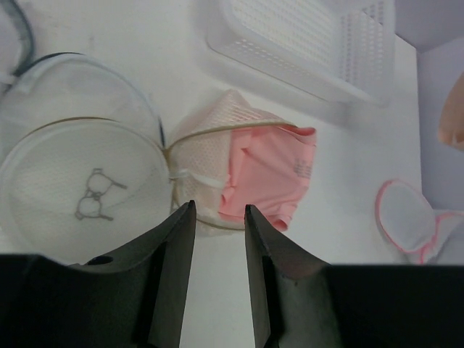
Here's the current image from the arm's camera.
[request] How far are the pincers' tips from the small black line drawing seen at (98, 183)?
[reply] 0.199m
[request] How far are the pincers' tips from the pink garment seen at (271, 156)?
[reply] 0.204m
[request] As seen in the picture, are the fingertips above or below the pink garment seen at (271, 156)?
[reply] below
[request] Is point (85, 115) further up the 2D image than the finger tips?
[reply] yes
